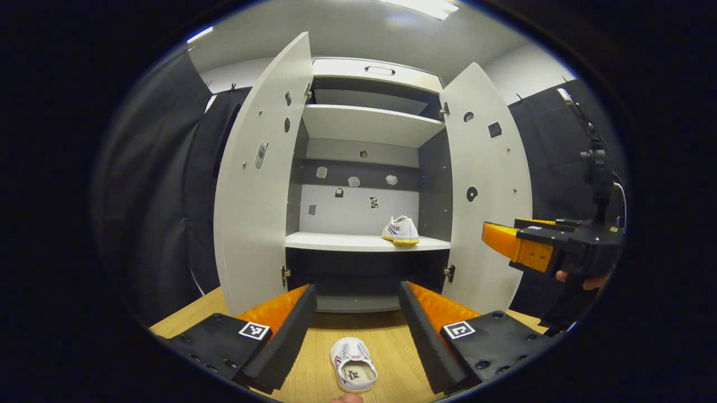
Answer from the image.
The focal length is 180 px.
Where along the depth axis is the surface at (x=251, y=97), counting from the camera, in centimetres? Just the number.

17.9

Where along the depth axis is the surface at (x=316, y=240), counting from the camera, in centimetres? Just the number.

48.6

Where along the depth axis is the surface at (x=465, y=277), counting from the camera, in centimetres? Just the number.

36.9

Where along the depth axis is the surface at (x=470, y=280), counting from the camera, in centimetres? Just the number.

34.7

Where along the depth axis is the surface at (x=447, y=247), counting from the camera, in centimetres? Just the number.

46.8

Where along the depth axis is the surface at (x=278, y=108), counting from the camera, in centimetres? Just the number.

28.0

